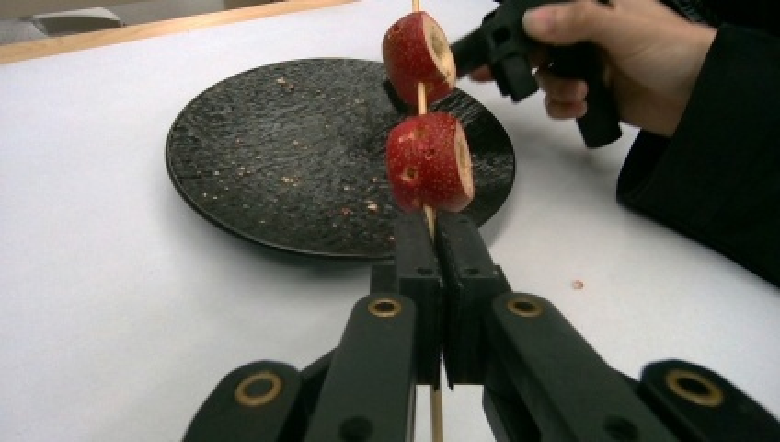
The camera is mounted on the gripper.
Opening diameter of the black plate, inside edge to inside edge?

18.8 cm

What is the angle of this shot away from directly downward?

45 deg

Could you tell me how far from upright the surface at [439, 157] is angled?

47 deg

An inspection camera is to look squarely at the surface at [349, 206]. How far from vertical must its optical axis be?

6 deg

